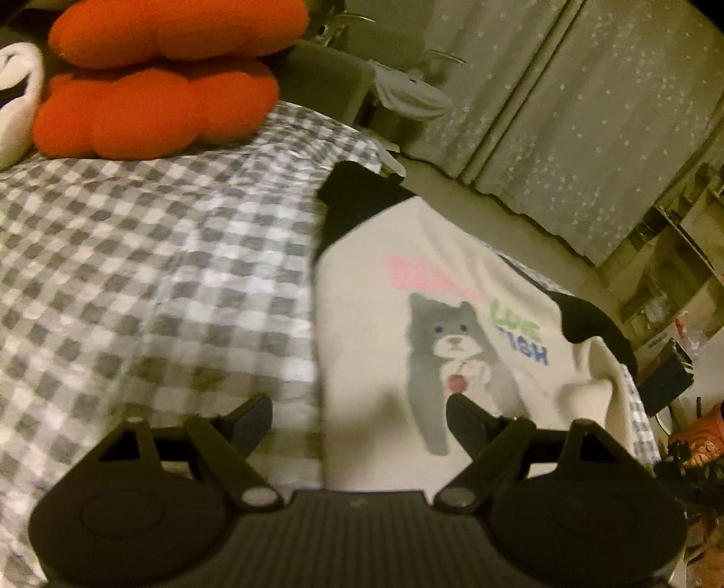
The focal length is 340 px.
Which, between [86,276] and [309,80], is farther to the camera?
[309,80]

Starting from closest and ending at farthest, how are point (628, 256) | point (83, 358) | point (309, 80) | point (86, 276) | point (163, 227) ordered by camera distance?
point (83, 358) → point (86, 276) → point (163, 227) → point (309, 80) → point (628, 256)

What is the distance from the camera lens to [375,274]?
239 millimetres

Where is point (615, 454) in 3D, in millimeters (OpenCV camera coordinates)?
(67, 35, 63)

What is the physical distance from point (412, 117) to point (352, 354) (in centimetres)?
119.4

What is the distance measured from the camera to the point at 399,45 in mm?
1106

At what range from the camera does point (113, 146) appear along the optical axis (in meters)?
0.24

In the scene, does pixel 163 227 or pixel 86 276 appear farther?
pixel 163 227

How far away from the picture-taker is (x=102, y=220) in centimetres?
21.8

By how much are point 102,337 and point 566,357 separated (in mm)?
417

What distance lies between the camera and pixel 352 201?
251 mm

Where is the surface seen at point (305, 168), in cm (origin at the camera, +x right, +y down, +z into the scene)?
(-6.3, -18.4, 38.3)

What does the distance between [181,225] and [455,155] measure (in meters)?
1.70

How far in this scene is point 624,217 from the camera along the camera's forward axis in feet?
5.08

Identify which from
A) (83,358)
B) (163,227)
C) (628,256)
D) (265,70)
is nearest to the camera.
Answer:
(83,358)

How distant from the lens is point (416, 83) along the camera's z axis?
3.440 ft

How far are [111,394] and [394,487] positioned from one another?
0.538 ft

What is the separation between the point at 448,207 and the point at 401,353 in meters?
1.38

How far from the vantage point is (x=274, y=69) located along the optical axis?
0.43 metres

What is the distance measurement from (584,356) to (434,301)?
0.715 ft

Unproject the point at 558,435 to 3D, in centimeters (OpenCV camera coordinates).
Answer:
(5.8, 3.4, 8.2)

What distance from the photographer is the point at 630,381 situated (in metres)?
0.36

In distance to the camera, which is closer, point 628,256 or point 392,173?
point 392,173
